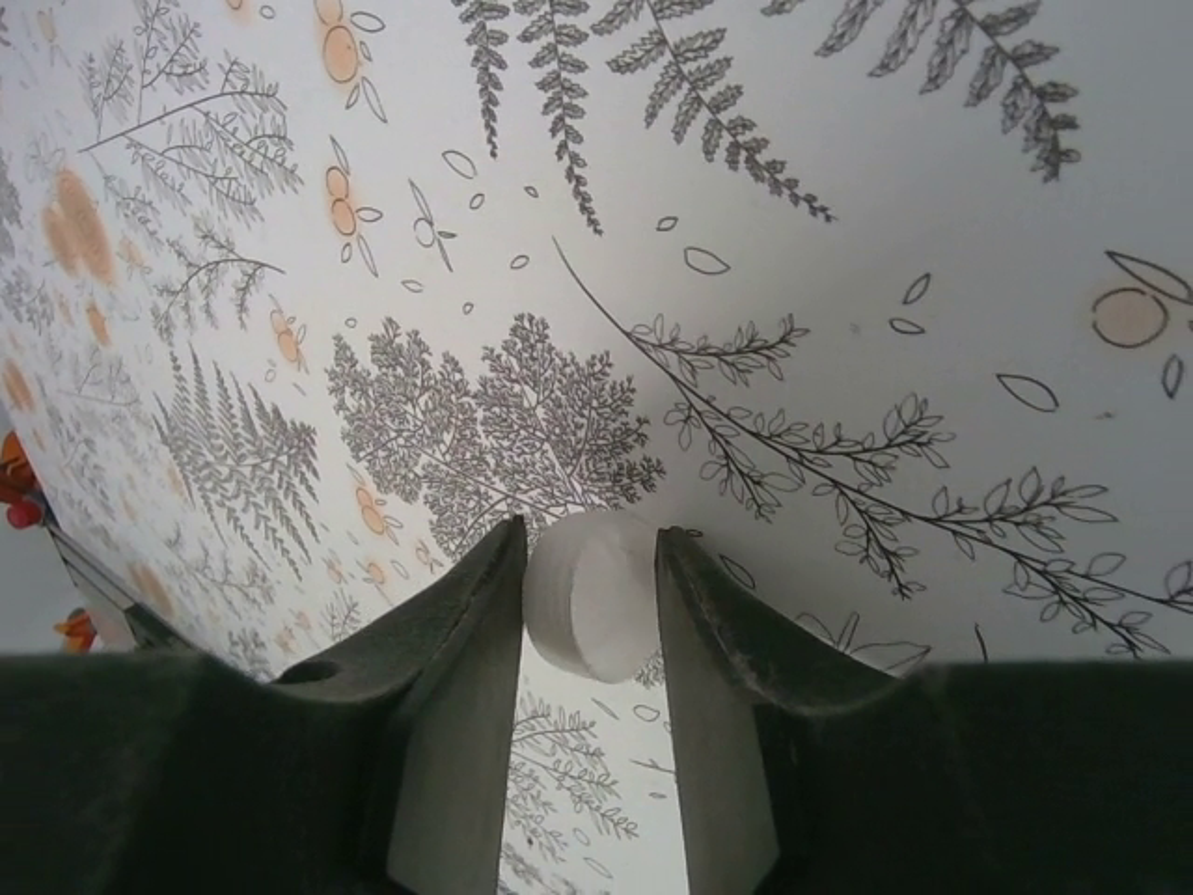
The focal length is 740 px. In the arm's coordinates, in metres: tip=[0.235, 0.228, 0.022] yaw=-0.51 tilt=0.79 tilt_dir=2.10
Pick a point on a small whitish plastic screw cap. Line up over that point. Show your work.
Small whitish plastic screw cap: pixel (589, 614)
Spot straight below the gripper: (591, 538)
Error right in the image ≈ 0.008 m
Error up in the image ≈ -0.009 m
Image right, in the arm's axes = (cos(yaw), sin(yaw)) = (cos(-0.51), sin(-0.51)) = (0.873, -0.488)
Image up, in the arm's axes = (-sin(yaw), cos(yaw)) = (0.488, 0.873)
Move = error right × image right + error up × image up = 0.008 × (0.873, -0.488) + (-0.009) × (0.488, 0.873) = (0.003, -0.012) m
Goal = tip + move = (0.235, 0.228) + (0.003, -0.012) = (0.238, 0.216) m
Length of the move = √(0.003² + (-0.012)²) = 0.012 m
Already lined up (within 0.02 m)? 0.012 < 0.02, so yes
